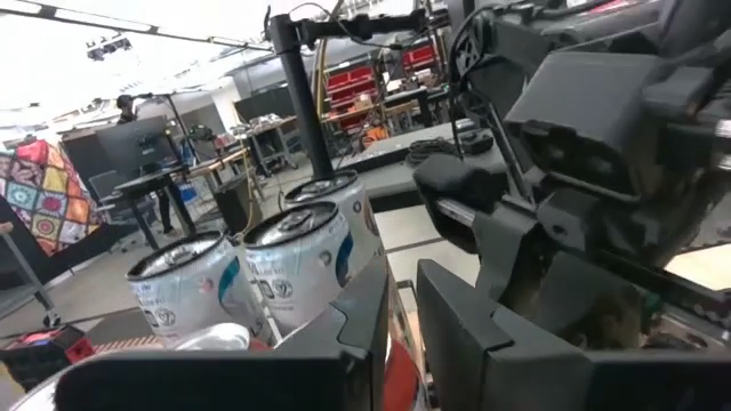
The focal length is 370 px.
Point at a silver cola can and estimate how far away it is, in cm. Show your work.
Position in the image: (298, 244)
Edge pixels: (259, 286), (350, 237)
Size in pixels = sqrt((350 - 259)^2 + (286 - 237)^2) = 103 px
Actual size ≈ 5.2 cm
Depth = focal length * actual size / size in pixels = 370 * 5.2 / 103 = 18.7 cm
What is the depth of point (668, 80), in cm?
11.0
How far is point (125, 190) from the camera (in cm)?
320.4
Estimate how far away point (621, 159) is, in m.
0.113
